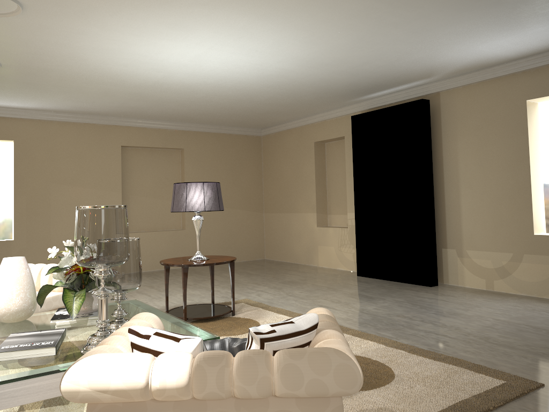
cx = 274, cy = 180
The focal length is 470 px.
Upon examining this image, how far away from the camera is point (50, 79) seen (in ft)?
16.5

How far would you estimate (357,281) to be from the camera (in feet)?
19.2

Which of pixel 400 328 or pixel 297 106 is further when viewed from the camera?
pixel 297 106

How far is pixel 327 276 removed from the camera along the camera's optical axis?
6384mm

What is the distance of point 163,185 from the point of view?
7741mm

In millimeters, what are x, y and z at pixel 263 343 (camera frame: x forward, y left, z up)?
(1431, 33, -491)

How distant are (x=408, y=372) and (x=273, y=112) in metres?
5.04

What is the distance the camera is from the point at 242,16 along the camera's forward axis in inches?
138

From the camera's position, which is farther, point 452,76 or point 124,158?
point 124,158

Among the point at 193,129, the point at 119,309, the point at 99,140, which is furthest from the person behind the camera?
the point at 193,129

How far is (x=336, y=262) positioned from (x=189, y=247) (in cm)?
244

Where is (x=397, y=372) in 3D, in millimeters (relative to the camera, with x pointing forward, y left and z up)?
(2672, -689, -1080)

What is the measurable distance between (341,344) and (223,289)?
431 centimetres

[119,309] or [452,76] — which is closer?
[119,309]

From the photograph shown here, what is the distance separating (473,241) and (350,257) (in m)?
1.97

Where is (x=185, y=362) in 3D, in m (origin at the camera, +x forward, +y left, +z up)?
(1.35, 0.25, -0.52)

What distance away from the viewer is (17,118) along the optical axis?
646 centimetres

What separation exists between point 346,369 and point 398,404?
1.15 m

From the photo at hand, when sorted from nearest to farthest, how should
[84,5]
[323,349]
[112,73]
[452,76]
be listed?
[323,349]
[84,5]
[112,73]
[452,76]

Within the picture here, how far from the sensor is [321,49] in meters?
4.30

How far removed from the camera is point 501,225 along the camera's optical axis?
4.94m

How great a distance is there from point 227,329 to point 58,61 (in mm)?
2907

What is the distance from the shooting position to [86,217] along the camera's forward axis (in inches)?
86.1
